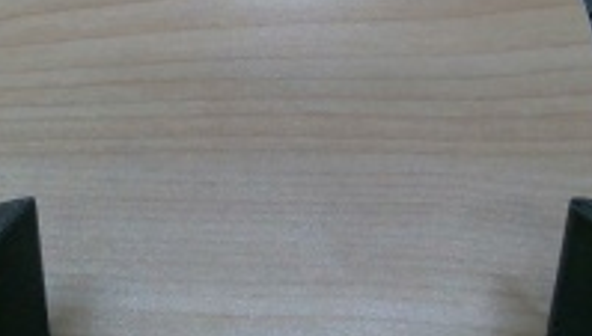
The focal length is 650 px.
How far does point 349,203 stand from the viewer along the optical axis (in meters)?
0.12

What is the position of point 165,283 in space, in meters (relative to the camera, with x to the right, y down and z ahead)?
(-0.022, 0.020, 0.107)

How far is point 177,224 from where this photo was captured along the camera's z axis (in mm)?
112

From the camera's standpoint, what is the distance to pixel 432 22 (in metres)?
0.14

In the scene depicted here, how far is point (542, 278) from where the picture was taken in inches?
4.48

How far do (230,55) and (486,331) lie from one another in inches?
2.83

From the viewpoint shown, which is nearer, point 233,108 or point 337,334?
point 337,334

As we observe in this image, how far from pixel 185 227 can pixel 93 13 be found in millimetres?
55

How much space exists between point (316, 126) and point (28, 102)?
0.185 ft

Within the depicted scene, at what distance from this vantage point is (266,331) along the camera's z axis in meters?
0.10

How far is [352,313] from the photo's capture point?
10.7cm

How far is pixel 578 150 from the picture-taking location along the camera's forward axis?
0.420ft

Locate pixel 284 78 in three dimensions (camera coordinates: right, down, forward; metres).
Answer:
(-0.003, -0.018, 0.131)

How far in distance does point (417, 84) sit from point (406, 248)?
3.6 centimetres

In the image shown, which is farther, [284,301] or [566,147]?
[566,147]

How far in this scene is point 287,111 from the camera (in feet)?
0.42

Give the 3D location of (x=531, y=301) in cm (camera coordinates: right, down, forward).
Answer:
(3.9, 2.3, 11.1)

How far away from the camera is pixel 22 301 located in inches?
3.14

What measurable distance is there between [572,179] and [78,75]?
9.7 centimetres

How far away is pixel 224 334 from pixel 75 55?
66 mm
